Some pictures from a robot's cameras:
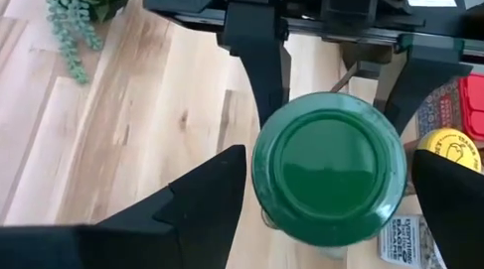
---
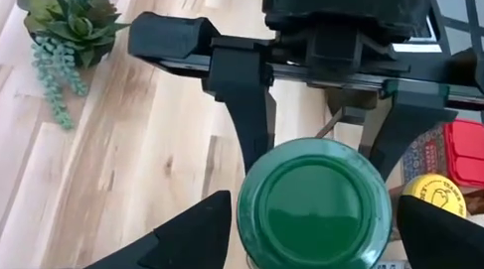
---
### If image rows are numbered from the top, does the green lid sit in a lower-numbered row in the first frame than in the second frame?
yes

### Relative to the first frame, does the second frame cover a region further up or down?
up

